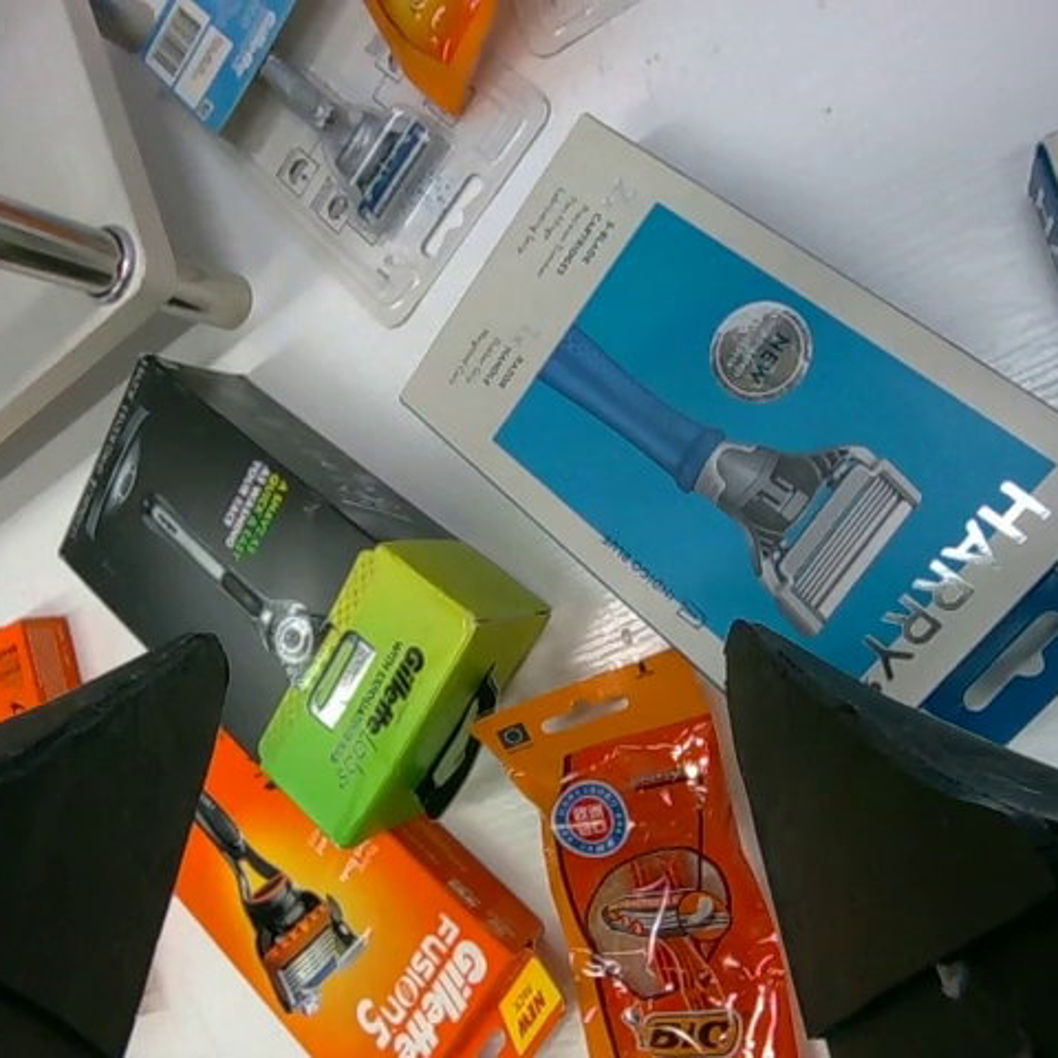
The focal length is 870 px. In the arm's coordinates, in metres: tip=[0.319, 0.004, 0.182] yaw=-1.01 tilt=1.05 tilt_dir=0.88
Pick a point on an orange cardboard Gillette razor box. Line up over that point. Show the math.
Orange cardboard Gillette razor box: pixel (389, 946)
Spot straight below the gripper: (693, 630)
Offset right in the image ≈ -0.122 m
Offset up in the image ≈ -0.117 m
Image right, in the arm's axes = (cos(yaw), sin(yaw)) = (cos(-1.01), sin(-1.01)) = (0.532, -0.847)
Image up, in the arm's axes = (-sin(yaw), cos(yaw)) = (0.847, 0.532)
Move = offset right × image right + offset up × image up = -0.122 × (0.532, -0.847) + (-0.117) × (0.847, 0.532) = (-0.164, 0.041) m
Target = tip + move = (0.319, 0.004) + (-0.164, 0.041) = (0.155, 0.045) m
Length of the move = √((-0.164)² + 0.041²) = 0.169 m
Lined up already (within 0.02 m)? 0.169 ≥ 0.02, so no
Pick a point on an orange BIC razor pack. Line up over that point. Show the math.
Orange BIC razor pack: pixel (613, 754)
Spot straight below the gripper: (693, 630)
Offset right in the image ≈ -0.031 m
Offset up in the image ≈ -0.041 m
Image right, in the arm's axes = (cos(yaw), sin(yaw)) = (cos(-1.01), sin(-1.01)) = (0.532, -0.847)
Image up, in the arm's axes = (-sin(yaw), cos(yaw)) = (0.847, 0.532)
Move = offset right × image right + offset up × image up = -0.031 × (0.532, -0.847) + (-0.041) × (0.847, 0.532) = (-0.051, 0.004) m
Target = tip + move = (0.319, 0.004) + (-0.051, 0.004) = (0.268, 0.008) m
Length of the move = √((-0.051)² + 0.004²) = 0.051 m
Lined up already (within 0.02 m)? 0.051 ≥ 0.02, so no
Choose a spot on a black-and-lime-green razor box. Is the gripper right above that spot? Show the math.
Black-and-lime-green razor box: pixel (369, 743)
Spot straight below the gripper: (693, 630)
Offset right in the image ≈ -0.105 m
Offset up in the image ≈ -0.038 m
Image right, in the arm's axes = (cos(yaw), sin(yaw)) = (cos(-1.01), sin(-1.01)) = (0.532, -0.847)
Image up, in the arm's axes = (-sin(yaw), cos(yaw)) = (0.847, 0.532)
Move = offset right × image right + offset up × image up = -0.105 × (0.532, -0.847) + (-0.038) × (0.847, 0.532) = (-0.088, 0.069) m
Target = tip + move = (0.319, 0.004) + (-0.088, 0.069) = (0.231, 0.073) m
Length of the move = √((-0.088)² + 0.069²) = 0.112 m
Lined up (within 0.02 m)? 0.112 ≥ 0.02, so no
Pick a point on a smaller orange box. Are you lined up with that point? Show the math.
Smaller orange box: pixel (20, 666)
Spot straight below the gripper: (693, 630)
Offset right in the image ≈ -0.336 m
Offset up in the image ≈ -0.018 m
Image right, in the arm's axes = (cos(yaw), sin(yaw)) = (cos(-1.01), sin(-1.01)) = (0.532, -0.847)
Image up, in the arm's axes = (-sin(yaw), cos(yaw)) = (0.847, 0.532)
Move = offset right × image right + offset up × image up = -0.336 × (0.532, -0.847) + (-0.018) × (0.847, 0.532) = (-0.194, 0.275) m
Target = tip + move = (0.319, 0.004) + (-0.194, 0.275) = (0.125, 0.279) m
Length of the move = √((-0.194)² + 0.275²) = 0.337 m
Lined up (within 0.02 m)? 0.337 ≥ 0.02, so no
